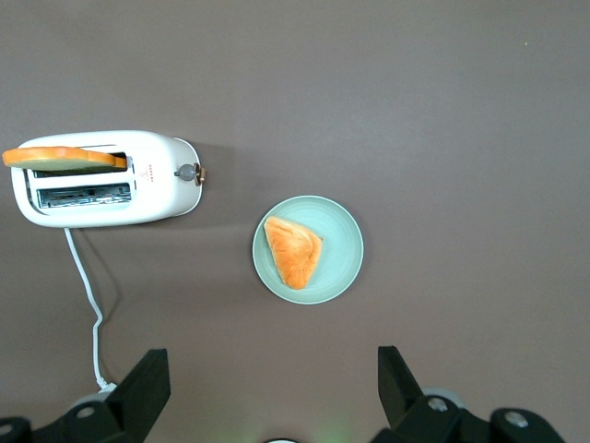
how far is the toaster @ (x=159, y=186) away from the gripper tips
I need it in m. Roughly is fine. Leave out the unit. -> 0.39
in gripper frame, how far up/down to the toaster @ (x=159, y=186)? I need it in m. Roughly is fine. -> up: 0.06
